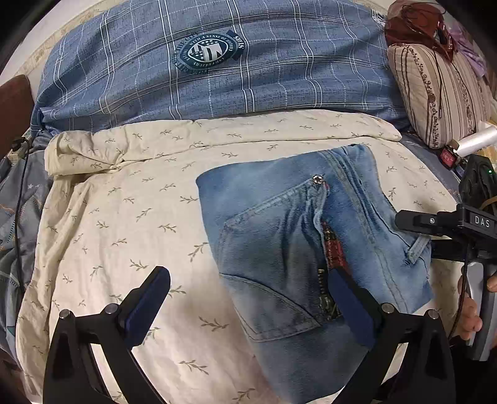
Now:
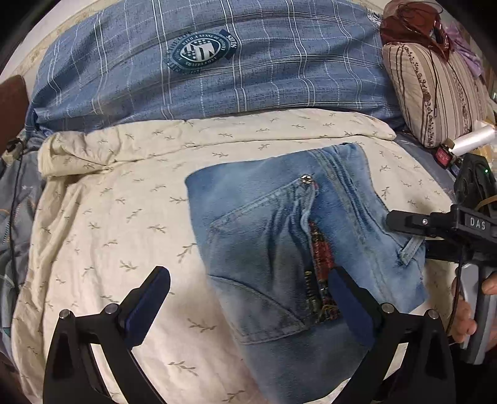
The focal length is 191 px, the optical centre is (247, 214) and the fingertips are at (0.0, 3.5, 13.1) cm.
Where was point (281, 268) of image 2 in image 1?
[295, 266]
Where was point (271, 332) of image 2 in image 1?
[285, 329]
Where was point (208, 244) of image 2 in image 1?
[221, 243]
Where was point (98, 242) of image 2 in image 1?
[106, 241]
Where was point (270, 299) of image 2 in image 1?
[284, 297]
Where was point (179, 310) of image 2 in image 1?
[190, 309]
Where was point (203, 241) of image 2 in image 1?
[216, 240]
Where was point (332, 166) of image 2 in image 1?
[342, 167]
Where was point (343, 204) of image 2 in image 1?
[353, 204]
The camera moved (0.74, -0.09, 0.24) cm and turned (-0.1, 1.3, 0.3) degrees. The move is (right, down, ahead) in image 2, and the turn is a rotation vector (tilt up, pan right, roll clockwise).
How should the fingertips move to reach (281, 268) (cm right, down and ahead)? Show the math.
Match in image 1: (295, 266)
Lens distortion: small
With the camera's turn undone = (295, 266) rotated by (0.1, -1.3, -0.3) degrees = (291, 265)
Disparity in x = 291 − 281 = 10 px
Pixels from centre = 291 − 247 = 44 px
Depth = (focal length × move right − pixels from centre × move ahead) / disparity = (191 × 0.74 − 44 × 0.24) / 10 = (141.34 − 10.56) / 10 = 130.78 / 10 = 13.1 cm
Right of the camera ≈ 2.4 cm
Down from the camera ≈ 3.9 cm
From the fingertips = (right, down, depth) − fingertips = (2.4, 3.9, 13.1) − (0.0, 3.5, 13.1) = (2.4, 0.4, 0.0) cm
Would the fingertips close on that exact spot? maybe
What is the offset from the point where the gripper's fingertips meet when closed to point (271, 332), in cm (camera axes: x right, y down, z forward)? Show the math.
Match in image 1: (285, 329)
Lens distortion: too large to triangulate
Estimated depth ≈ 11.4 cm
Right of the camera ≈ 1.7 cm
Down from the camera ≈ 8.2 cm
From the fingertips = (right, down, depth) − fingertips = (1.7, 8.2, 11.4) − (0.0, 3.5, 13.1) = (1.7, 4.7, -1.7) cm
Would the fingertips close on that exact spot? no
